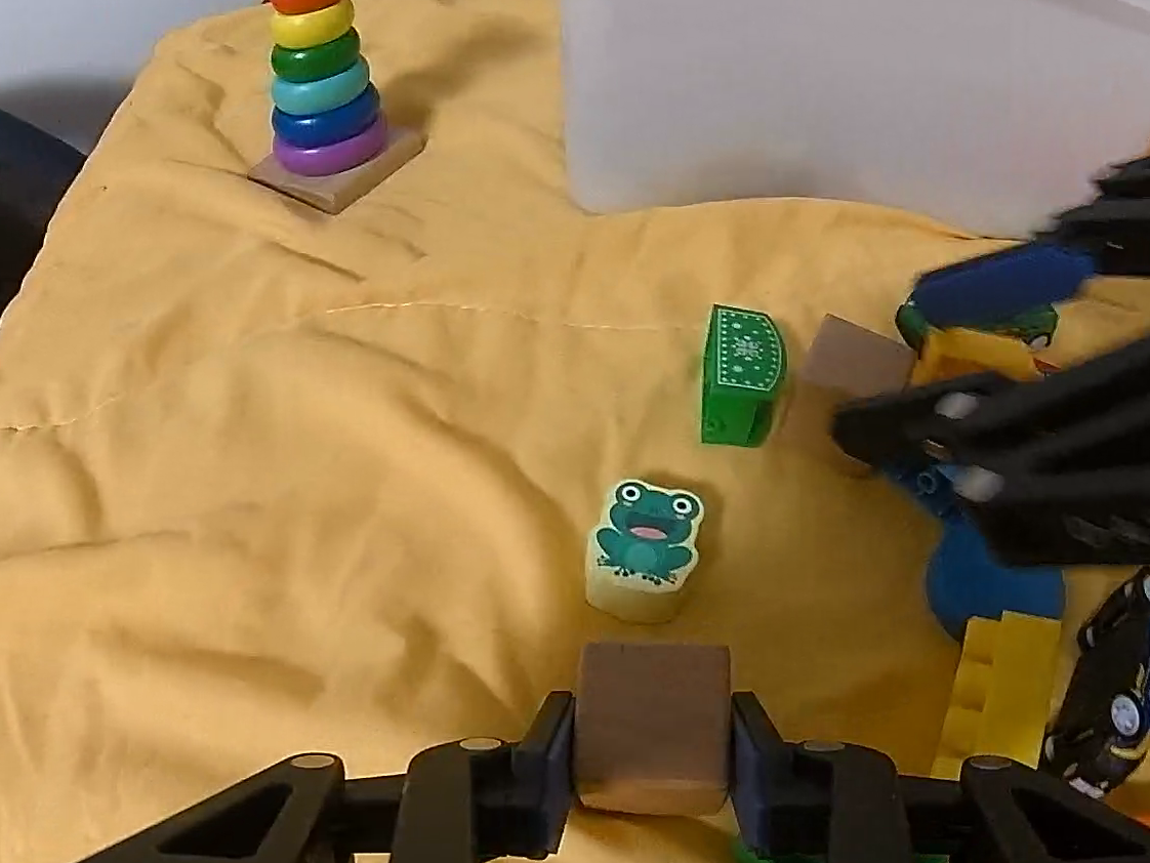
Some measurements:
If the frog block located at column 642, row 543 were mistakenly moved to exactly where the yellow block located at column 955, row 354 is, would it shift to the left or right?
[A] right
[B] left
[A] right

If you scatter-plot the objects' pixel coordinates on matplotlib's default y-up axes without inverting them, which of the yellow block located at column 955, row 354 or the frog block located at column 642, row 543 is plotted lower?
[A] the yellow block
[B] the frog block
[A] the yellow block

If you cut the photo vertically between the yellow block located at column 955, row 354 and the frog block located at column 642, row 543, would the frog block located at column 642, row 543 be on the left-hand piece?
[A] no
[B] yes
[B] yes

